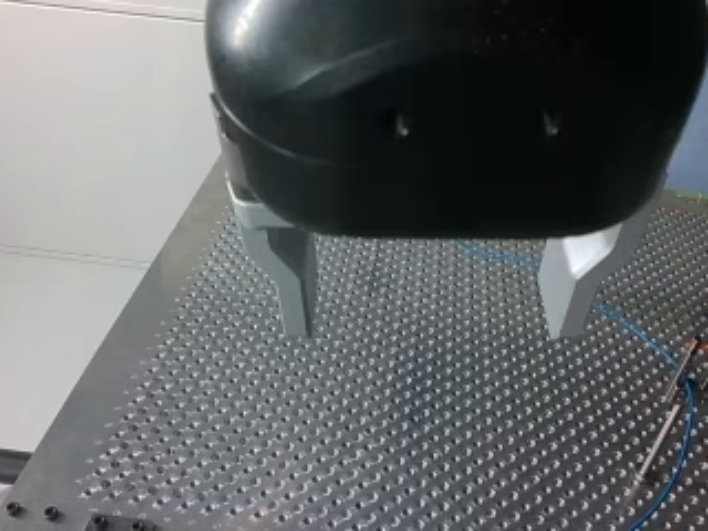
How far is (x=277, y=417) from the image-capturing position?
0.629 m

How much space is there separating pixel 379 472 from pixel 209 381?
19.3 cm

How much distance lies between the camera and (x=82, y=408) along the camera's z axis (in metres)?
0.628

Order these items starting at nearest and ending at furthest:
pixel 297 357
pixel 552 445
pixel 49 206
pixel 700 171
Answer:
pixel 552 445
pixel 297 357
pixel 700 171
pixel 49 206

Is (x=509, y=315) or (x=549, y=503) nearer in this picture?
(x=549, y=503)

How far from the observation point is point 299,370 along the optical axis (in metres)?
0.680

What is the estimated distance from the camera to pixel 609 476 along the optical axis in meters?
0.592

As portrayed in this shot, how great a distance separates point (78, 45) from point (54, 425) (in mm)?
1128

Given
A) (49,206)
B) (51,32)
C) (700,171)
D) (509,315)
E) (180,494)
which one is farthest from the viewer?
(49,206)

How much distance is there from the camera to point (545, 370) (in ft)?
2.287

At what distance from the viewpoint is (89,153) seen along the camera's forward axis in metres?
1.674

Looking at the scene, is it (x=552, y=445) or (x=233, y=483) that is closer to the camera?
(x=233, y=483)

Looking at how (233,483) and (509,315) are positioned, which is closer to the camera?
(233,483)

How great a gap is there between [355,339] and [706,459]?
361 mm

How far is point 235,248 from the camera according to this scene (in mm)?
842

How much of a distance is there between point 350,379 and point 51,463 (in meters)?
0.275

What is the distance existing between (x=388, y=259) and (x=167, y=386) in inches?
12.43

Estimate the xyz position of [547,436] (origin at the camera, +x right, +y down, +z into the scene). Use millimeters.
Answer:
(183, 162, 626)

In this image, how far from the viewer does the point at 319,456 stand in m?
0.595

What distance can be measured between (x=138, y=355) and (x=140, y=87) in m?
1.018

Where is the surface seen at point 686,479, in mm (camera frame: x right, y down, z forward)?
(301, 193, 593)

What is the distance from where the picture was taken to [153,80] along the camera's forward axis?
1526 millimetres

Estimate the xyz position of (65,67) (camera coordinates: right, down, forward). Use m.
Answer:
(-0.636, -0.437, 1.535)
